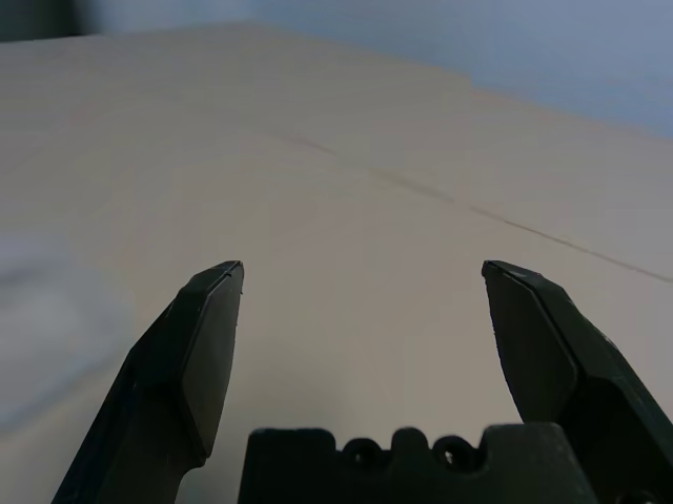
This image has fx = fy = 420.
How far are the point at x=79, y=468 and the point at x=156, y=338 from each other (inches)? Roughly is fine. Roughly 1 in in a straight line.
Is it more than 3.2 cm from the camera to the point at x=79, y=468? yes
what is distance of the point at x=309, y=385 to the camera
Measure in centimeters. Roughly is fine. About 28 cm from the camera.
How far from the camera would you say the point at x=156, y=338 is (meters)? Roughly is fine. Depth: 0.08 m.
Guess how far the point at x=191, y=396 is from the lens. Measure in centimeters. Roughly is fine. 8 cm, roughly.
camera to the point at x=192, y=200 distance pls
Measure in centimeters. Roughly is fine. About 44 cm from the camera.
